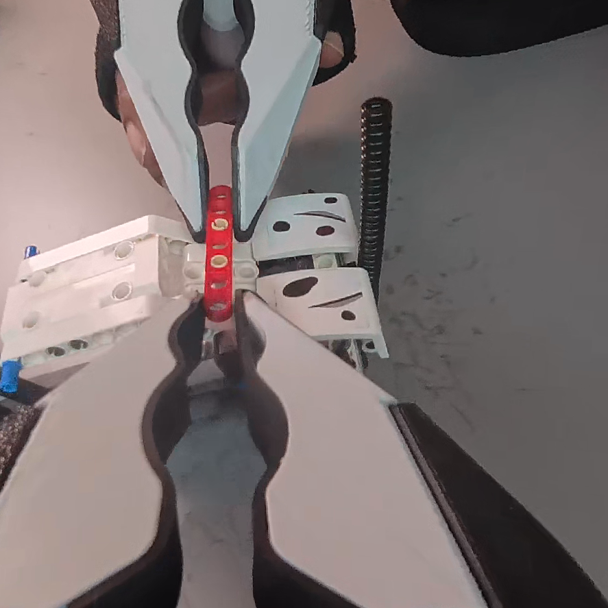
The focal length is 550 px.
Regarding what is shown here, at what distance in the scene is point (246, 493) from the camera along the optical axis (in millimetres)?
203

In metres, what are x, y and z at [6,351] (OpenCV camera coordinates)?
(-0.091, 0.015, 0.156)

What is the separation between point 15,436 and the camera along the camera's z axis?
0.082 metres

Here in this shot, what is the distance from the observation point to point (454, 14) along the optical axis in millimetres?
339

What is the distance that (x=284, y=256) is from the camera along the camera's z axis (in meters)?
0.172

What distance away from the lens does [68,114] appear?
1.236 feet

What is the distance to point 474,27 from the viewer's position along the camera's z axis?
1.086ft

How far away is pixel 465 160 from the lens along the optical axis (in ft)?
0.957

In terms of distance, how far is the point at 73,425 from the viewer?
0.281ft

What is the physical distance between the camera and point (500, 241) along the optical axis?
0.258 metres
